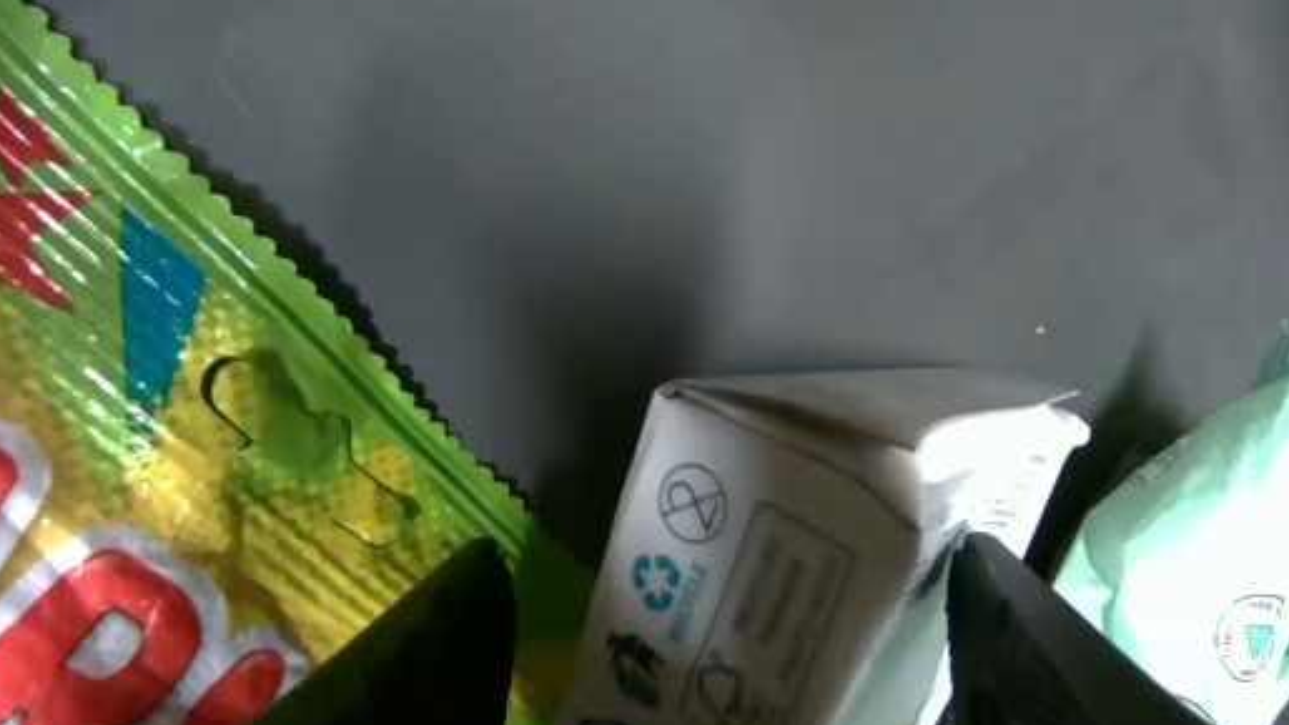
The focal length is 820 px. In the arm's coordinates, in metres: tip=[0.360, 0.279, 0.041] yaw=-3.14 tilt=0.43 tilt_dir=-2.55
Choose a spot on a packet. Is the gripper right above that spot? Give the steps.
Packet: pixel (209, 490)
Spot straight below the gripper: (729, 578)
Gap right in the image ≈ -0.054 m
Gap up in the image ≈ 0.014 m
Image right, in the arm's axes = (cos(yaw), sin(yaw)) = (cos(-3.14), sin(-3.14)) = (-1.000, -0.002)
Image up, in the arm's axes = (-sin(yaw), cos(yaw)) = (0.002, -1.000)
Move = gap right × image right + gap up × image up = -0.054 × (-1.000, -0.002) + 0.014 × (0.002, -1.000) = (0.054, -0.014) m
New position = tip + move = (0.360, 0.279) + (0.054, -0.014) = (0.414, 0.265) m
Distance to move = √(0.054² + (-0.014)²) = 0.056 m
Lined up (within 0.02 m)? 0.056 ≥ 0.02, so no
